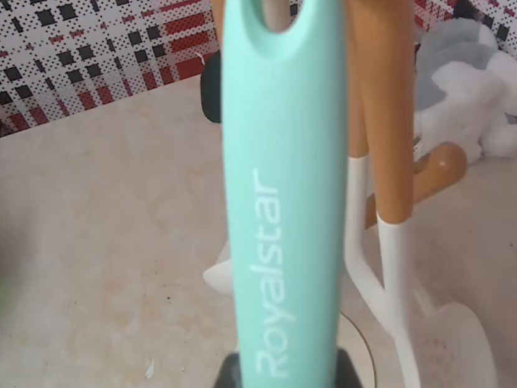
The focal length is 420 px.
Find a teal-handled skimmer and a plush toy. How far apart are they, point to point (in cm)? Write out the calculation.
Teal-handled skimmer: pixel (285, 114), depth ≈ 6.8 cm
Plush toy: pixel (475, 85), depth ≈ 49.3 cm
Gap in the image plane ≈ 23.5 cm
Depth gap = 49.3 − 6.8 = 42.5 cm
Straight-line distance = √(gap in the image plane² + depth gap²) = √(23.5² + 42.5²) = 48.6 cm
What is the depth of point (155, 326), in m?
0.451
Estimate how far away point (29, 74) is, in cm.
67.0
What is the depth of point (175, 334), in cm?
44.4
